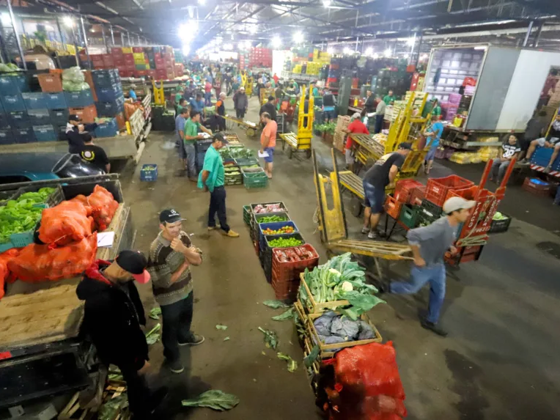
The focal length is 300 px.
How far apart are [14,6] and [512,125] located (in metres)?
22.3

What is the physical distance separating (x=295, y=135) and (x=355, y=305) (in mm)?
9570

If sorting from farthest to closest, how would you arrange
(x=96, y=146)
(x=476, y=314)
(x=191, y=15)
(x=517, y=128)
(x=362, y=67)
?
(x=191, y=15) → (x=362, y=67) → (x=517, y=128) → (x=96, y=146) → (x=476, y=314)

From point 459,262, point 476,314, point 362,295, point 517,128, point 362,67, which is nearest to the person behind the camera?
point 362,295

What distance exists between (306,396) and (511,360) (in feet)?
9.83

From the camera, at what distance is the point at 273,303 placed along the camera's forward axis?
4.97 m

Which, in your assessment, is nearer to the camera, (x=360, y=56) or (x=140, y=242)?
(x=140, y=242)

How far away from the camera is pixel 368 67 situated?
20563mm

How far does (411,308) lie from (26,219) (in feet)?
19.7

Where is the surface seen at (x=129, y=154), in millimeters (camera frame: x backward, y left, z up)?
(-10108, 5089, 1877)

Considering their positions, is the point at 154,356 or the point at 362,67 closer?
the point at 154,356

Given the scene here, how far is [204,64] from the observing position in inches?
1793

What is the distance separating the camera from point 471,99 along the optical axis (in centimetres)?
1187

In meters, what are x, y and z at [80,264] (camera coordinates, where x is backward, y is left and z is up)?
(-3.91, 2.62, -0.71)

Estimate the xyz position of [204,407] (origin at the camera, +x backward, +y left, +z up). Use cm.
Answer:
(-349, 88, -229)

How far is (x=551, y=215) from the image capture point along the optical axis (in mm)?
8538

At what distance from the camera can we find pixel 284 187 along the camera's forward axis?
958 cm

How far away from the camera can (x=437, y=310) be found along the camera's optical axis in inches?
180

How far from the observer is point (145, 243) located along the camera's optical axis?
6.44 m

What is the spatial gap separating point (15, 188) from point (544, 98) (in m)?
20.7

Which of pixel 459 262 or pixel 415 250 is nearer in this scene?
pixel 415 250

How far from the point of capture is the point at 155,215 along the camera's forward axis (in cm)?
759

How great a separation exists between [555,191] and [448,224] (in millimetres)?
8681
